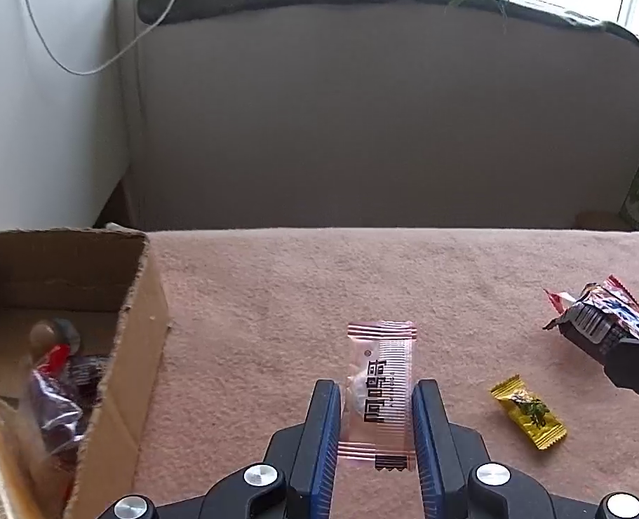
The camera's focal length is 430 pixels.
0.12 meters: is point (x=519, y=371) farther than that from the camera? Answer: Yes
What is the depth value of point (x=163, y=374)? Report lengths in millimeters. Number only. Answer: 234
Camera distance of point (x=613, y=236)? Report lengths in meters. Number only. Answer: 0.364
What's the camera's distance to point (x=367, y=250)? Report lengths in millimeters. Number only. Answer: 328
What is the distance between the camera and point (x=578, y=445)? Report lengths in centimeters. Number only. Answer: 19.6
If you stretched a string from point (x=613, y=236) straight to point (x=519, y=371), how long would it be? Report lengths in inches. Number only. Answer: 9.2
